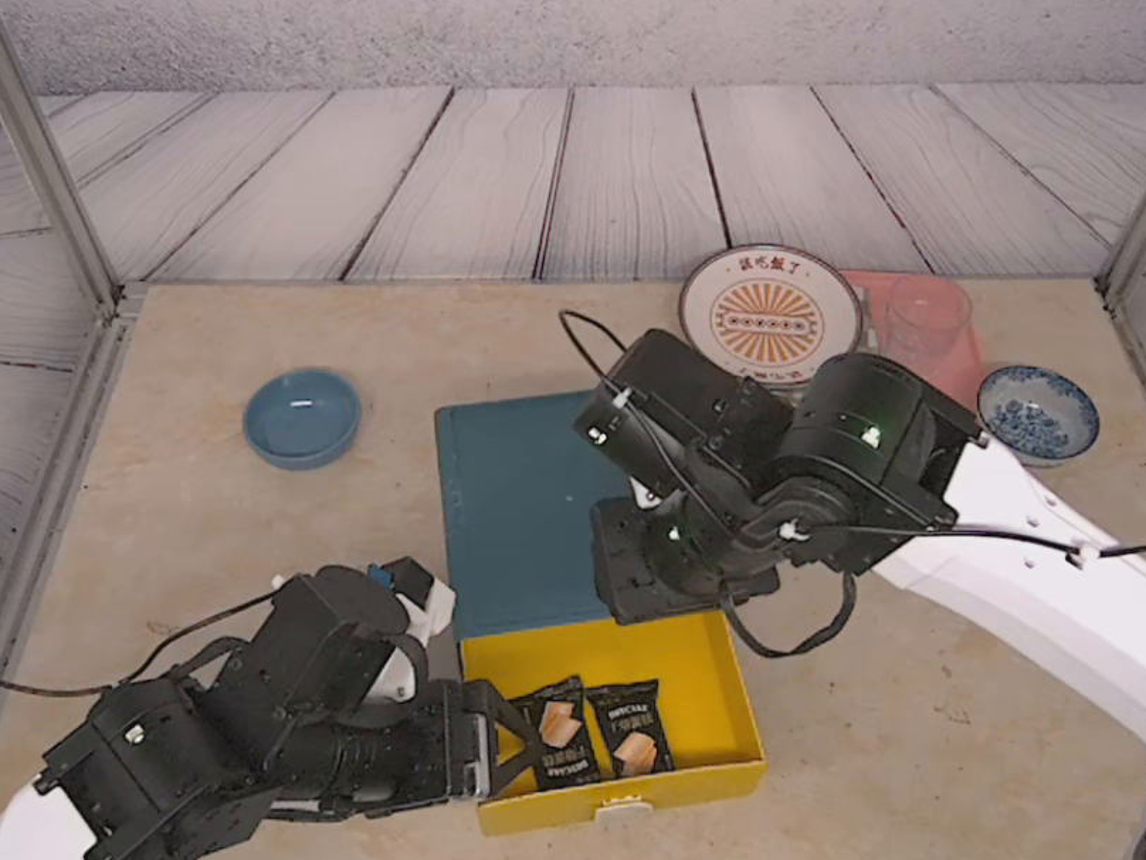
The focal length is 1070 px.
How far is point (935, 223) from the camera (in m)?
1.220
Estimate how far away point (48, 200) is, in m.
1.144
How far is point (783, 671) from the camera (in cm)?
94.6
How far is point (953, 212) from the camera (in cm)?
120.8
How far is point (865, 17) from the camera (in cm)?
102.7
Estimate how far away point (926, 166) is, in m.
1.159
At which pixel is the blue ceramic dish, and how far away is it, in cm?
(304, 417), 110.2 cm
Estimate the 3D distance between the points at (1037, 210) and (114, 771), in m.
1.090
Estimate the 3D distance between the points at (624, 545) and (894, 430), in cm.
19.0
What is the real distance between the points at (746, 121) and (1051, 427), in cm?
43.9
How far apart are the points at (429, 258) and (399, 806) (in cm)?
73.8
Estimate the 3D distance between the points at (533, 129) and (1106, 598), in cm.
80.9
